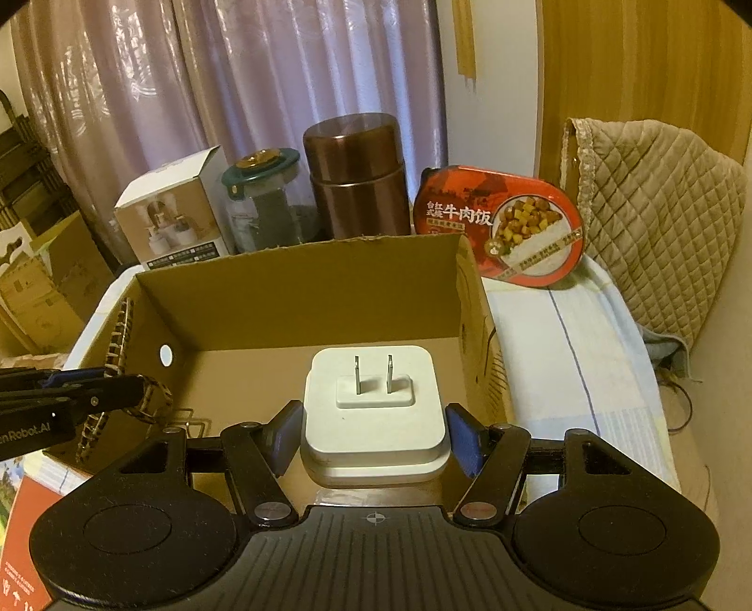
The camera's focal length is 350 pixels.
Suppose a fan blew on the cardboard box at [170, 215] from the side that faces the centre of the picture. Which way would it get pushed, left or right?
left
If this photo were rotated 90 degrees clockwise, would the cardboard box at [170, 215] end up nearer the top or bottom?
top
